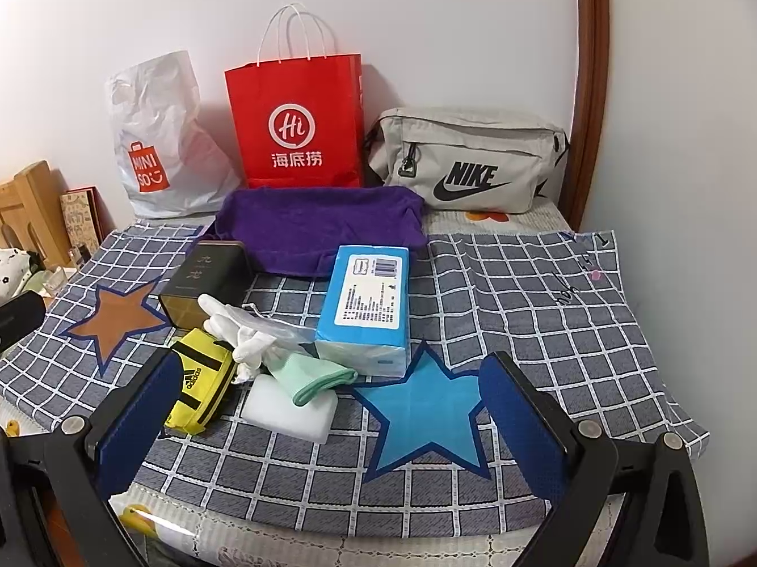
Seen from the camera, does reaching the blue star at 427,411 from its right put the hand between the white foam block at 269,406 and the blue star? -> No
If the blue star should be pushed away from the white foam block at 269,406, do the fingers go on its left or right side in the camera image? -> Left
In top-left-origin pixel coordinates, would checking whether the y of the blue tissue pack is below the y of the blue star numerically return true? -> Yes
